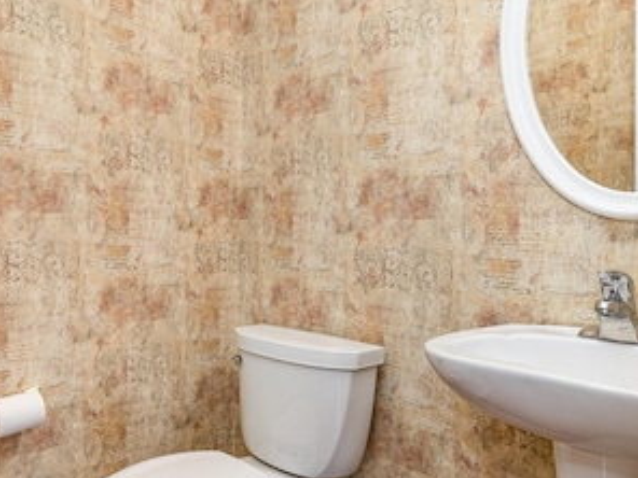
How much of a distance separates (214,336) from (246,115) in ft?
2.48

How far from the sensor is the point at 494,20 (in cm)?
136

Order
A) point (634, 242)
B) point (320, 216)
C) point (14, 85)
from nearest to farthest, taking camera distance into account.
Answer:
point (634, 242) < point (14, 85) < point (320, 216)

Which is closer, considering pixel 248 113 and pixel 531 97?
pixel 531 97

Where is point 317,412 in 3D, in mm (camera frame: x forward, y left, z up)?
(1503, 12, -449)

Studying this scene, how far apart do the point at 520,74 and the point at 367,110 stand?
0.43 meters

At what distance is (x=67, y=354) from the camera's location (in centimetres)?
153

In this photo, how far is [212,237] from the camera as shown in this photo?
1865 millimetres

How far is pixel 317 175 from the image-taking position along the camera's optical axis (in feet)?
5.71

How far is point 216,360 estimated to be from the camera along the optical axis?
1887 millimetres

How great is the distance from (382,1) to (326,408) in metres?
1.09

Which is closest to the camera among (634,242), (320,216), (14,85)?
(634,242)

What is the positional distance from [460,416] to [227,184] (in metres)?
1.01

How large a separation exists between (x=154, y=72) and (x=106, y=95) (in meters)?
0.18

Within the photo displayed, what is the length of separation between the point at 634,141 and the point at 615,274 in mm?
266

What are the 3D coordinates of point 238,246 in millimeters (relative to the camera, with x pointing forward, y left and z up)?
(1929, 284, -25)

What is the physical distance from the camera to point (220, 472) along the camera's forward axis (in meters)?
1.41

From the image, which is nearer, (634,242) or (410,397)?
(634,242)

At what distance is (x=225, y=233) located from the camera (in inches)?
74.7

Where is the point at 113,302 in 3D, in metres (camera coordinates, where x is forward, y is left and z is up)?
(1.63, 0.61, -0.18)

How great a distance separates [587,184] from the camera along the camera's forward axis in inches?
48.3

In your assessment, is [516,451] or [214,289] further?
[214,289]

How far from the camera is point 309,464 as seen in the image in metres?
1.51
